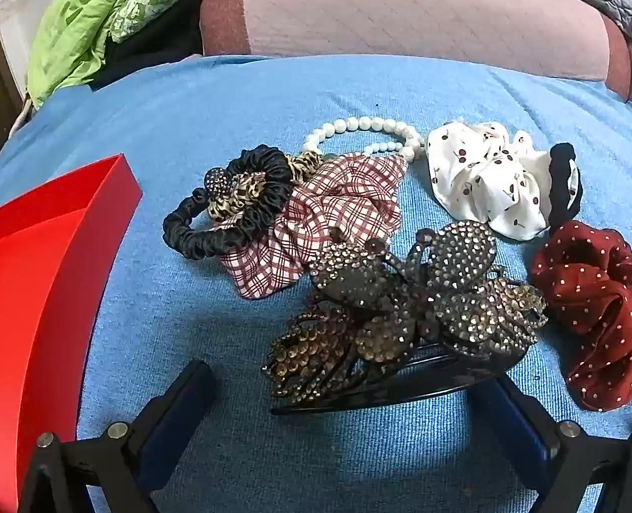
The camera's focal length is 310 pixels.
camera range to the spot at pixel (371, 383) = 3.1 inches
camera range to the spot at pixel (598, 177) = 5.6 inches
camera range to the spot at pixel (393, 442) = 3.3 inches
